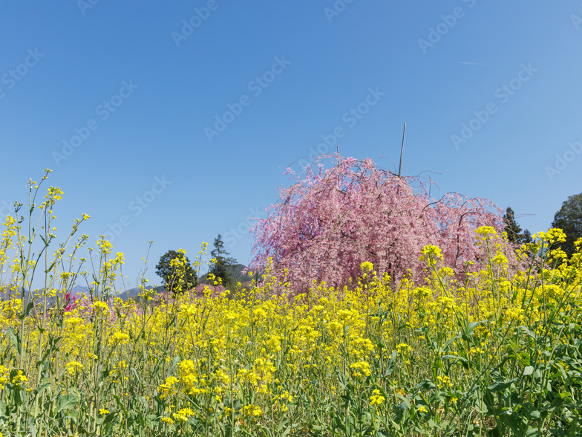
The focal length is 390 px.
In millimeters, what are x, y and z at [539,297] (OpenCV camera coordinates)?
(1419, 452, 2211)

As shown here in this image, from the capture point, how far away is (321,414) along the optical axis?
2.64 metres

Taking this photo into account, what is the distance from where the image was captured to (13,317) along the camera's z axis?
3490 millimetres

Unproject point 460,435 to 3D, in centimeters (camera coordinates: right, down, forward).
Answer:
(89, 113, 202)

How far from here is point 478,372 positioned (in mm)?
2011

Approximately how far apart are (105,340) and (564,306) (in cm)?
303

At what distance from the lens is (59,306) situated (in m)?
2.56

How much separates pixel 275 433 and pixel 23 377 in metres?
1.46

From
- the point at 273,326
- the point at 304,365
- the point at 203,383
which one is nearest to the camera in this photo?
the point at 203,383

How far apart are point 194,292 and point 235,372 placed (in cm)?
148

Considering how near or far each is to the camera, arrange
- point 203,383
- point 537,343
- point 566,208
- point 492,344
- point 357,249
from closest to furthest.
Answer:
1. point 537,343
2. point 203,383
3. point 492,344
4. point 357,249
5. point 566,208

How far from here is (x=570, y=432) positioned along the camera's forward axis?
5.67 feet

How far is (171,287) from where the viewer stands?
329 centimetres

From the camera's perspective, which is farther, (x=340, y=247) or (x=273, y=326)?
(x=340, y=247)

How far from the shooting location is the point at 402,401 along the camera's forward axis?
7.37ft

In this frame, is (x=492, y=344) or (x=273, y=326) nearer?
(x=492, y=344)

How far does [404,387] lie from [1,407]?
8.43ft

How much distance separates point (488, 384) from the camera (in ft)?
6.61

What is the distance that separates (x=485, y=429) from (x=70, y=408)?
104 inches

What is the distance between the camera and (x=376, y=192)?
962cm

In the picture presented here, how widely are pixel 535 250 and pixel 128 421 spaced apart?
2.53 metres

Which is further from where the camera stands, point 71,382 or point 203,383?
point 71,382

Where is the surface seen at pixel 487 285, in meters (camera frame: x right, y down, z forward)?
(1.62, 0.56, 3.19)
